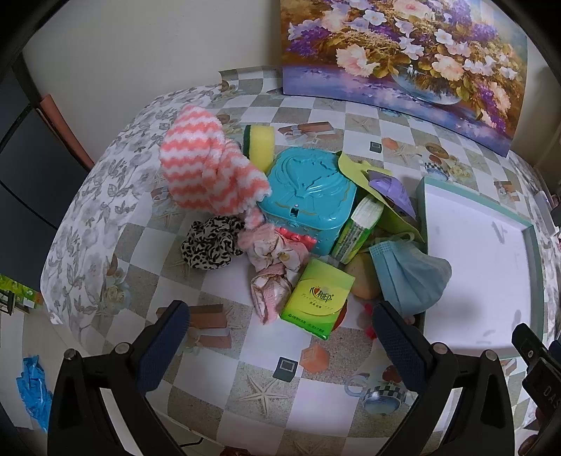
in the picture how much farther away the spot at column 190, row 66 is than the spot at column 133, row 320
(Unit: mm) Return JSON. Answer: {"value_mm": 215}
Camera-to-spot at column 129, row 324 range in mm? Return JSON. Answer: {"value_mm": 222}
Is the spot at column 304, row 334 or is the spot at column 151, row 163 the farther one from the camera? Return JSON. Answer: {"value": "spot at column 151, row 163"}
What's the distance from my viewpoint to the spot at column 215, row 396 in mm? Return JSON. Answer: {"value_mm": 181}
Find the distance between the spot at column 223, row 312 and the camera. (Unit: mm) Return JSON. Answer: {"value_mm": 222}
